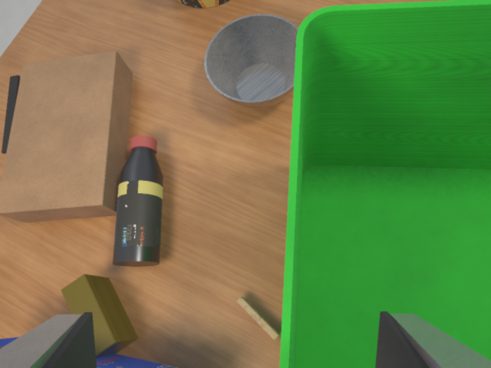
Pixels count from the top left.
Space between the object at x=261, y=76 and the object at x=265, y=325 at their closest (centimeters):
19.8
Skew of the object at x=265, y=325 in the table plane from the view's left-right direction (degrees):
44
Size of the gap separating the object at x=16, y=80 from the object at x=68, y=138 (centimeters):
3.5
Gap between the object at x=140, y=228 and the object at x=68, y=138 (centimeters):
0.8
